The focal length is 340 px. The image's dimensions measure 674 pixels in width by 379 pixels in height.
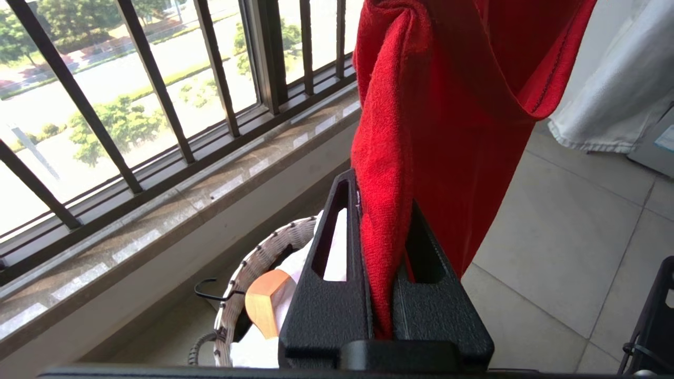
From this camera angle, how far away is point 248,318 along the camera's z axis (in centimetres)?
65.3

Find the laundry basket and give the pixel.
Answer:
(264, 248)
